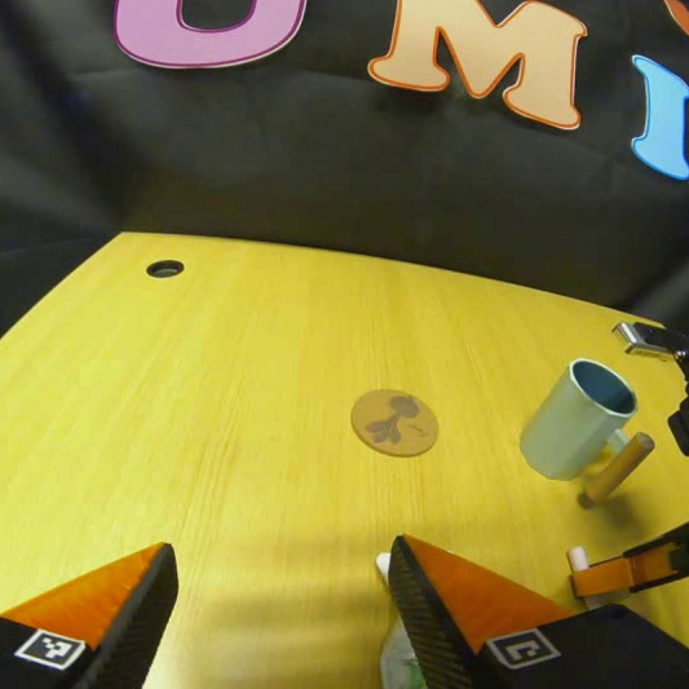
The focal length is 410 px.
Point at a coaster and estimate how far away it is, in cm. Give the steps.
Position in the image: (393, 419)
Endpoints: (353, 409), (436, 437)
Apparent size = √((436 − 353)² + (437 − 409)²) = 88 px
Actual size ≈ 8.1 cm
Distance from the camera = focal length × actual size / apparent size = 410 × 8.1 / 88 = 37.7 cm
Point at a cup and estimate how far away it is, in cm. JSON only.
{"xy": [588, 406], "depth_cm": 26.0}
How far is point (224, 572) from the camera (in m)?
0.244
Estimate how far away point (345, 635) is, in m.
0.214
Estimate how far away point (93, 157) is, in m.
0.500
